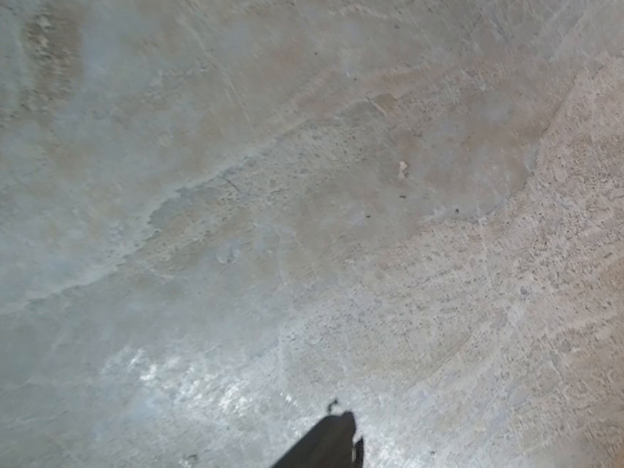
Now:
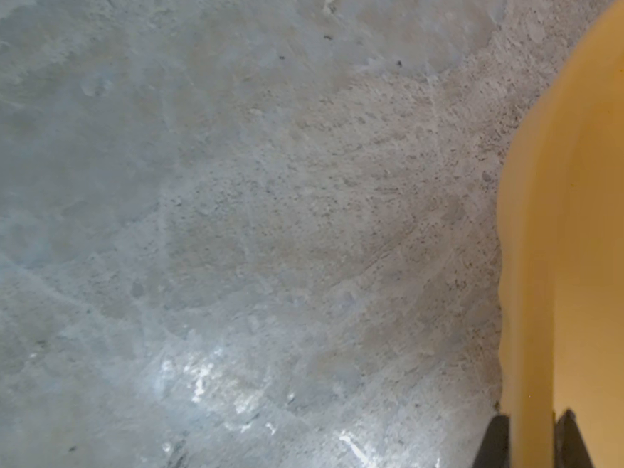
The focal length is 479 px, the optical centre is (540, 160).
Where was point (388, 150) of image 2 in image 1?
[449, 279]
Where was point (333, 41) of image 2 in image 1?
[406, 199]
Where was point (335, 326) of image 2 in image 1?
[412, 418]
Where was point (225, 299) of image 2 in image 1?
[330, 408]
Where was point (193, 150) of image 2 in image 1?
[303, 296]
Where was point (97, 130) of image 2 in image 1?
[229, 289]
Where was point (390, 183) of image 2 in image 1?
[451, 304]
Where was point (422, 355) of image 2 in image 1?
[477, 432]
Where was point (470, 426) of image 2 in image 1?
out of view
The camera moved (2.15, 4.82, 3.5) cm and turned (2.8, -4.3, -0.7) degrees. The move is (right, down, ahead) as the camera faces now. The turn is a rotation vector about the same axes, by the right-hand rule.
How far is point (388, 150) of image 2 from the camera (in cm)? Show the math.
Match in image 1: (449, 279)
Lens distortion: small, but non-square pixels can throw off triangulation
Depth by eye ≈ 12.8 cm
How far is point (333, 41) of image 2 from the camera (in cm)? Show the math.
Match in image 1: (406, 199)
Lens distortion: small, but non-square pixels can throw off triangulation
Depth by eye ≈ 12.4 cm
